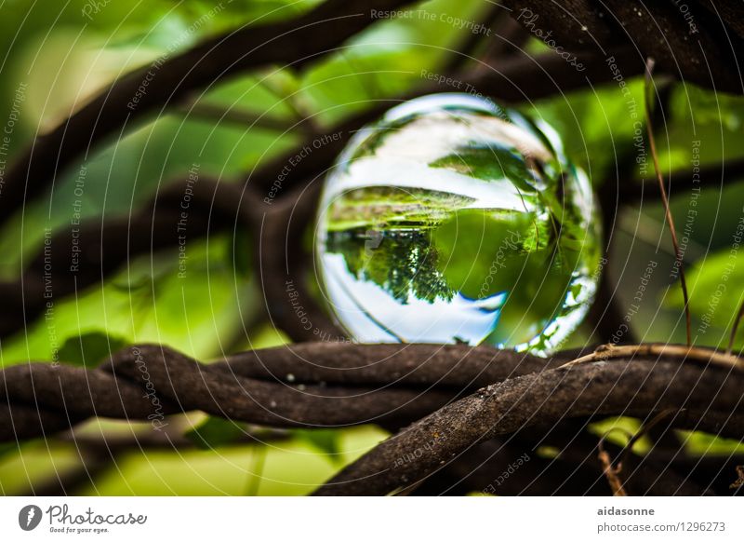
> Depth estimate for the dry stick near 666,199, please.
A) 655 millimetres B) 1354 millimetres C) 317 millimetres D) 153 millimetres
C) 317 millimetres
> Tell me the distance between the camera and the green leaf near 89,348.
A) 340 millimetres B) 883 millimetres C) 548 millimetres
A) 340 millimetres
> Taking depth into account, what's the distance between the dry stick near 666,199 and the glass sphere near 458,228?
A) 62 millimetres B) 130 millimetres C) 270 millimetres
A) 62 millimetres
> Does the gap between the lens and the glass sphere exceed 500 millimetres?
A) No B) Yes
A) No
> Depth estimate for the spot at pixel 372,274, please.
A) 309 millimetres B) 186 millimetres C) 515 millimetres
A) 309 millimetres
